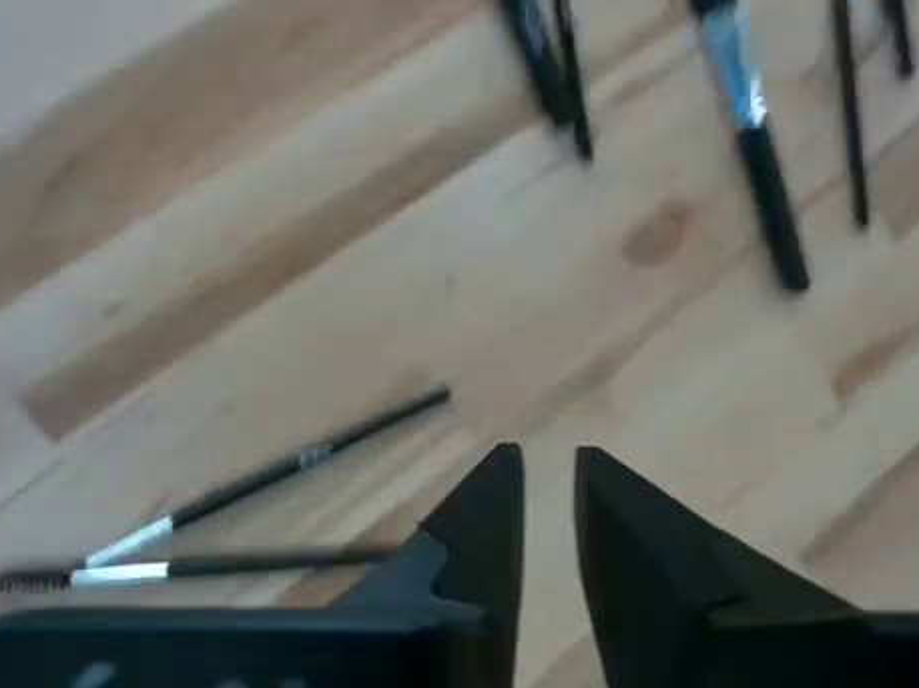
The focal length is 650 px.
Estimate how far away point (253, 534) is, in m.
0.234
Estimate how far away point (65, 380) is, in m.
0.214
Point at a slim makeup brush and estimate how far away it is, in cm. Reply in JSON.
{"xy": [308, 458], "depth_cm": 23.6}
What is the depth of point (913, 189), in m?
0.295
